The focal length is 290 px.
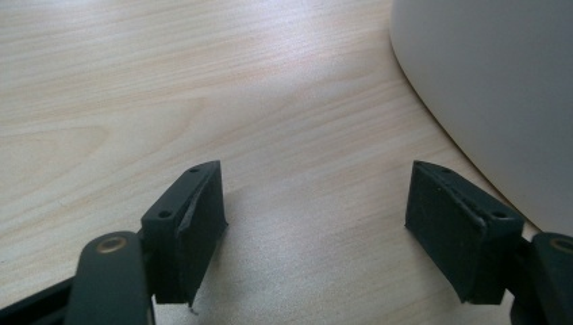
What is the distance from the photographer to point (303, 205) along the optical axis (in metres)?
0.115

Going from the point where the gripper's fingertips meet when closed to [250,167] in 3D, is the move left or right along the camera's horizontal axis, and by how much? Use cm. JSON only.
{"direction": "left", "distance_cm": 2.5}

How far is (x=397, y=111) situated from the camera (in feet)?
0.450

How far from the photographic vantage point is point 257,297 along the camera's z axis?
0.099m

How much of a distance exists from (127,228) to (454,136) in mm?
131

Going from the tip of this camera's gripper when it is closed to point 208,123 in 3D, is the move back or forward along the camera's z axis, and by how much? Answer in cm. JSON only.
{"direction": "forward", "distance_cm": 2.0}

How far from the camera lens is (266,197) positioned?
0.117 m

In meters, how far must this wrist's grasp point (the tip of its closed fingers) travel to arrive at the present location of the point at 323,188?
0.008

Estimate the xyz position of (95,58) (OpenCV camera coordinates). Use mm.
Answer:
(-101, -55, 153)

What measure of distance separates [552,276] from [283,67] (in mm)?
131

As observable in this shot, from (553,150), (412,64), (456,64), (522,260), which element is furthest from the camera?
(412,64)

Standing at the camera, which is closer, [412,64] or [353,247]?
[353,247]

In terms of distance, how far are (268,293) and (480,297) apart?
0.062 metres

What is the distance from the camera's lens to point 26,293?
0.098 meters

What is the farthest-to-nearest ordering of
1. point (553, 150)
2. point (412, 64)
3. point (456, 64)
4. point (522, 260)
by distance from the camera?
point (412, 64)
point (456, 64)
point (553, 150)
point (522, 260)

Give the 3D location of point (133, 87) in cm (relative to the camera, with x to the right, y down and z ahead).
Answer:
(-7.6, -3.7, 14.4)

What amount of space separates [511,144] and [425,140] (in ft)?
0.105

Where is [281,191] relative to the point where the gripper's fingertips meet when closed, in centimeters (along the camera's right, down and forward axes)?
(-1.2, 0.4, 0.4)

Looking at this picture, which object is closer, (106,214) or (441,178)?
(441,178)

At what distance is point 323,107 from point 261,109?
2.9 cm

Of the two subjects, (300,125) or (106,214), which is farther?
(300,125)

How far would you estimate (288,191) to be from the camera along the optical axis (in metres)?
0.118

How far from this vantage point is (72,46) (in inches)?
6.21

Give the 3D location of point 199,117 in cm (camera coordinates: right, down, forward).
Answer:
(-4.0, -2.1, 13.6)

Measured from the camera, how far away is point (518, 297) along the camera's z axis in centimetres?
6.4

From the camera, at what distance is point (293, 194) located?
117 mm

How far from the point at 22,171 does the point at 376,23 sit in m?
0.188
